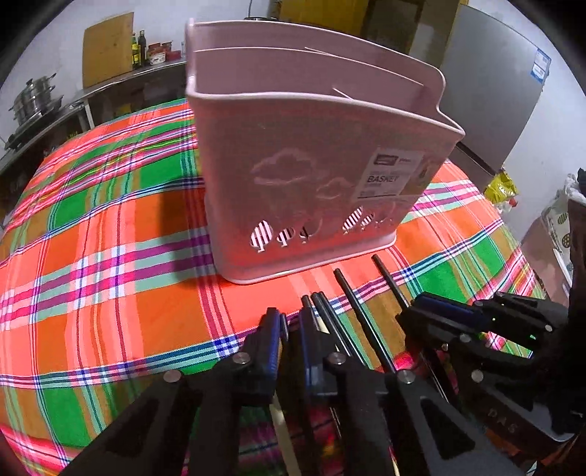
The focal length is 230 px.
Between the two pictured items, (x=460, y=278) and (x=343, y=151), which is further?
(x=460, y=278)

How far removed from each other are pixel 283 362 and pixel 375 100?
6.36 inches

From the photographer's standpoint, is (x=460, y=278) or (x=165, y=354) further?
(x=460, y=278)

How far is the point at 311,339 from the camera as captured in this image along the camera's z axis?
9.4cm

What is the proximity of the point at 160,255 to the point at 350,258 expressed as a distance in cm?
13.4

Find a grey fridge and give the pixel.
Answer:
[494, 91]

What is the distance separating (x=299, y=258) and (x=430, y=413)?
0.114 metres

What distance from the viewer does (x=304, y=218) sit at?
0.370 feet

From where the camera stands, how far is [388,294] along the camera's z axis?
0.146 m

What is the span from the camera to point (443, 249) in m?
0.179

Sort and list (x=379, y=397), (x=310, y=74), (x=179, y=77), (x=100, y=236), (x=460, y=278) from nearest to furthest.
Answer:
(x=379, y=397) → (x=310, y=74) → (x=100, y=236) → (x=460, y=278) → (x=179, y=77)

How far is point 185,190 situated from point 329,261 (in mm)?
129

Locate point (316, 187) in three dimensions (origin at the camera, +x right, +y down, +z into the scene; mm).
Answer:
(11, -30, 95)

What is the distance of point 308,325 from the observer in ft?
0.346

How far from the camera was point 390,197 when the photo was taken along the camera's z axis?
0.402 ft

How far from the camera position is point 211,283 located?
13.3 centimetres

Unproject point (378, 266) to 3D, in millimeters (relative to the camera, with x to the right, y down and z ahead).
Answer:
(65, 7, 158)

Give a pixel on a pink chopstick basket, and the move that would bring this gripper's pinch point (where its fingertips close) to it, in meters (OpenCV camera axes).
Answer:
(293, 157), offset (0.001, -0.071, -0.054)

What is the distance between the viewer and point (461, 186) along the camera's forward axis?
25.2cm
